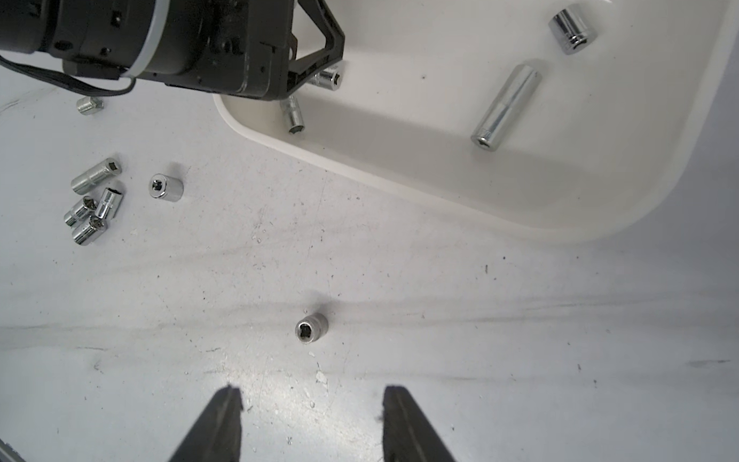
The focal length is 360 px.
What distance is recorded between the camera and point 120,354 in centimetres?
29.1

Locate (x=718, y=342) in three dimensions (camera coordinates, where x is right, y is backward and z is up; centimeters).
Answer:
(17.1, -21.5, -5.0)

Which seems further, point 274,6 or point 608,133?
point 608,133

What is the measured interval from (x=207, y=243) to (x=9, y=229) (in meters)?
0.262

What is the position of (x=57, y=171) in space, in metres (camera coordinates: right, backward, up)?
(-0.324, -0.323, 0.057)

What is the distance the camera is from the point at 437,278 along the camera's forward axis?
24.3cm

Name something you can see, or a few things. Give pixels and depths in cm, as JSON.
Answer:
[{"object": "single upright socket", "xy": [166, 186], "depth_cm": 27.2}, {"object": "lone socket", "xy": [313, 327], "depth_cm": 23.4}]

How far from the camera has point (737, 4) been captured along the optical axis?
160mm

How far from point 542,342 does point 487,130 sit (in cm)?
11.9

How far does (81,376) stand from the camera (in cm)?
29.9

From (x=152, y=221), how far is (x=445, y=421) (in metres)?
0.268

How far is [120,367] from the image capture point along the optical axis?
0.291 m

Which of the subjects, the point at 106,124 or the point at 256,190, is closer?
the point at 256,190

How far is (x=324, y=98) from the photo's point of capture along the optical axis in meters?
0.264

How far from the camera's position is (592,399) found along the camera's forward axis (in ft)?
0.734

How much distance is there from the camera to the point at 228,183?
28.0cm

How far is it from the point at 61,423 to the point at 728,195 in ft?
1.660

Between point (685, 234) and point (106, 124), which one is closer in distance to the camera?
point (685, 234)
